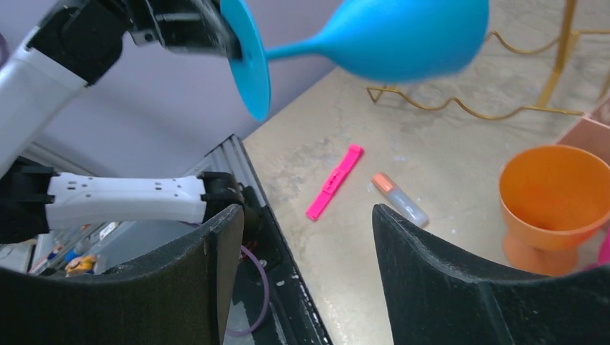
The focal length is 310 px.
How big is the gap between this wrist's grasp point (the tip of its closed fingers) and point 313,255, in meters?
0.393

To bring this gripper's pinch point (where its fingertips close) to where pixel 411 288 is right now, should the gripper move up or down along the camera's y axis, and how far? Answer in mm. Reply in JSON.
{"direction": "down", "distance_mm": 18}

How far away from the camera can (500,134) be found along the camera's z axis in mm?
477

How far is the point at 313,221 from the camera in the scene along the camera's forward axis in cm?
55.9

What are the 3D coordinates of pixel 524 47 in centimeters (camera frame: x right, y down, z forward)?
(37.1, -22.6, 53.5)

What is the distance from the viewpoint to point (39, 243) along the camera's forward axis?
1.070 metres

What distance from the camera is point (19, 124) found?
1.019ft

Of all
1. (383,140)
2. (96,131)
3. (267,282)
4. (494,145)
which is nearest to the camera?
(494,145)

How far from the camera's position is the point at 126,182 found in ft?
1.472

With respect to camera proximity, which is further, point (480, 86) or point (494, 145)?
point (480, 86)

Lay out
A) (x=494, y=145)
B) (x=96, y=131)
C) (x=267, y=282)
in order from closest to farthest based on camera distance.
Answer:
(x=494, y=145) → (x=267, y=282) → (x=96, y=131)

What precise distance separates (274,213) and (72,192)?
0.323 meters

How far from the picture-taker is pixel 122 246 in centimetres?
78.3

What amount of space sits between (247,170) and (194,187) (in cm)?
21.9

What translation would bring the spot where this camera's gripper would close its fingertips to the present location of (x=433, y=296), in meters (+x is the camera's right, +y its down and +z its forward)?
(0.032, 0.014, -0.074)

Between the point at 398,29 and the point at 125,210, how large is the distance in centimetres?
42.1

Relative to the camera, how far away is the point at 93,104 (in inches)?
24.64

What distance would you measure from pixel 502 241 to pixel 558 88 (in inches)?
10.37

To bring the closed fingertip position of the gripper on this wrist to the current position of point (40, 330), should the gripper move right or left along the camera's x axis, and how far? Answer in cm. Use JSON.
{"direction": "left", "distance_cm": 3.5}

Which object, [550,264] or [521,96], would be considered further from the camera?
[521,96]

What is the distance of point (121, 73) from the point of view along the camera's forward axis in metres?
0.608

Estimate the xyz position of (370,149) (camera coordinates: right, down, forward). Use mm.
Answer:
(111, -53, 580)

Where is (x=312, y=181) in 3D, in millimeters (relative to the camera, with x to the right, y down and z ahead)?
(3, 7, 607)

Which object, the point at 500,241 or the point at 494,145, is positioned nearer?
the point at 500,241

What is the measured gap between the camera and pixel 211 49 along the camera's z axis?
0.209 meters

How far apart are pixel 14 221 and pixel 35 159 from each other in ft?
1.149

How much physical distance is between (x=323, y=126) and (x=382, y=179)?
0.687ft
